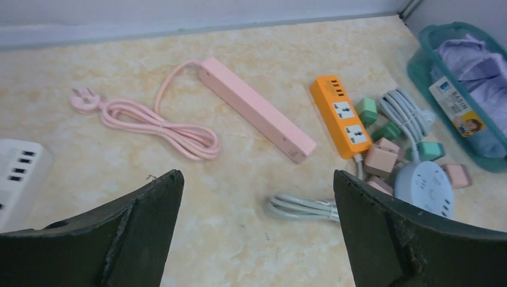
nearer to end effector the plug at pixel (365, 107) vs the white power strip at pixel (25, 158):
the white power strip
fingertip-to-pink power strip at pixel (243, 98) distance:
27 cm
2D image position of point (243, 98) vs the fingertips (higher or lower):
higher
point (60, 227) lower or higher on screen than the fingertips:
lower
